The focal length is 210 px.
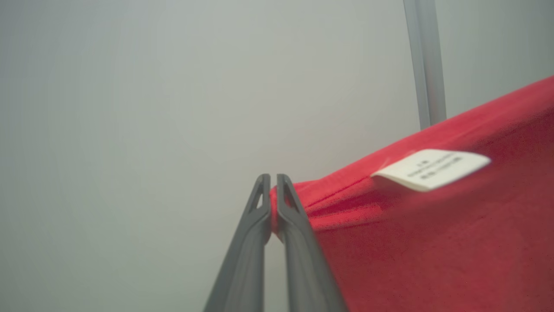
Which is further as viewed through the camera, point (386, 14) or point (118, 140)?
point (386, 14)

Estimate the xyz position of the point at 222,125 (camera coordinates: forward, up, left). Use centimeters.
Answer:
(33.4, 6.3, 8.6)

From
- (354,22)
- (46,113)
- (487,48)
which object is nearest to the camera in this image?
(46,113)

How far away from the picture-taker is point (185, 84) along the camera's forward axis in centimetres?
31.2

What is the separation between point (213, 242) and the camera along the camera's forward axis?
0.365 m

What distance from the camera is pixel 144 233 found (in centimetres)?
33.8

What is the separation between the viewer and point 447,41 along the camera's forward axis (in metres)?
0.399

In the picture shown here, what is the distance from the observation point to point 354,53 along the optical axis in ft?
1.178

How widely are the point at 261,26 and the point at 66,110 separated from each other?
0.302 meters

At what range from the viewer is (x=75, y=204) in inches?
12.10

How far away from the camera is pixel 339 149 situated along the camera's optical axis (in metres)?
0.386

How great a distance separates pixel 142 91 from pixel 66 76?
0.098m

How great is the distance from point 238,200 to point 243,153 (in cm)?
8.0

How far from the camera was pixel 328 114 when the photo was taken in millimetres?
370

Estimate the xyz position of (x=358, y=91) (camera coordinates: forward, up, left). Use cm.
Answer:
(37.4, 13.2, -14.3)

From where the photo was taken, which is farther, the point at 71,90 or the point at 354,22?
the point at 354,22

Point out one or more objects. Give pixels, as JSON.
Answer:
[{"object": "garment", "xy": [432, 251]}]

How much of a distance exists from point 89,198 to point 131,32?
0.247 metres
